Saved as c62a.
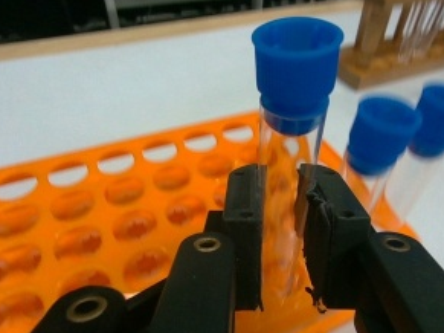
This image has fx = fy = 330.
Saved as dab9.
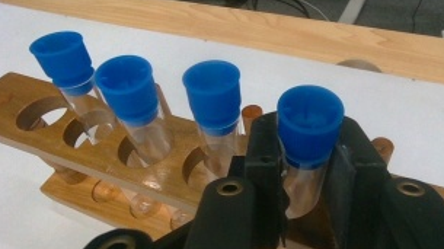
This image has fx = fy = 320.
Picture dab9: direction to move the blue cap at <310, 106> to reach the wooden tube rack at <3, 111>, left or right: left
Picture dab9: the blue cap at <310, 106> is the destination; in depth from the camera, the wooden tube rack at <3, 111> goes closer
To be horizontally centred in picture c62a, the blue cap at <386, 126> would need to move left.
